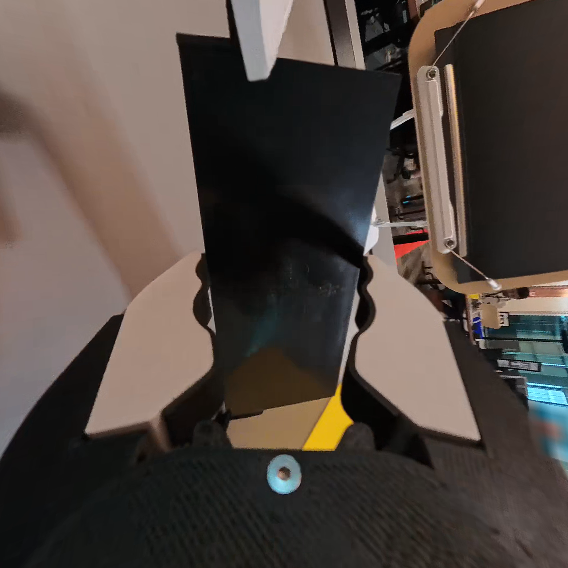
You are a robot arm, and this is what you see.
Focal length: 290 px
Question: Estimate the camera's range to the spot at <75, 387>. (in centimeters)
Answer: Looks like 7.0 centimeters.

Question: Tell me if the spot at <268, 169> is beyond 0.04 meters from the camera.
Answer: Yep

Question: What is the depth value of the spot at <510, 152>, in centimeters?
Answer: About 32.2 centimeters.

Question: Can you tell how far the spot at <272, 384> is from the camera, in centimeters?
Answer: It's 16.5 centimeters away.

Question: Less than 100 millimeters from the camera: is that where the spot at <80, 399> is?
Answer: Yep

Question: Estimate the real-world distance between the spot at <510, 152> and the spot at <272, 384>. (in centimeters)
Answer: About 36.7 centimeters, straight-line.

